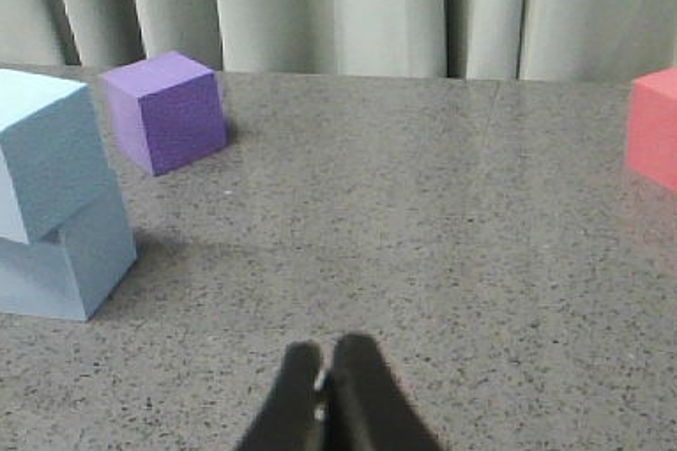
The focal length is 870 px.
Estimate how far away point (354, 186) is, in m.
0.563
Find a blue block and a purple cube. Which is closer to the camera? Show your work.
Blue block: pixel (13, 156), depth: about 40.2 cm
Purple cube: pixel (163, 99), depth: about 58.1 cm
Comparison: 40.2 < 58.1
Closer to the camera: blue block
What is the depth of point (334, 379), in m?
0.100
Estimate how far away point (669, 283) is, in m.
0.448
